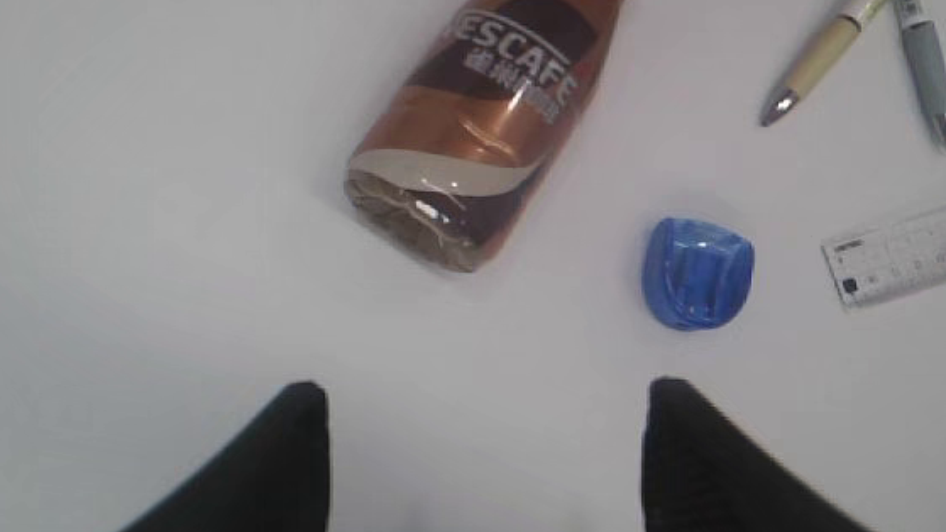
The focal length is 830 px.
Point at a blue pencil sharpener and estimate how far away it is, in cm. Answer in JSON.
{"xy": [699, 265], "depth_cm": 30.2}
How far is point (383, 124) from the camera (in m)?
0.26
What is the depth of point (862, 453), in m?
0.32
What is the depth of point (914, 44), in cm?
35.1
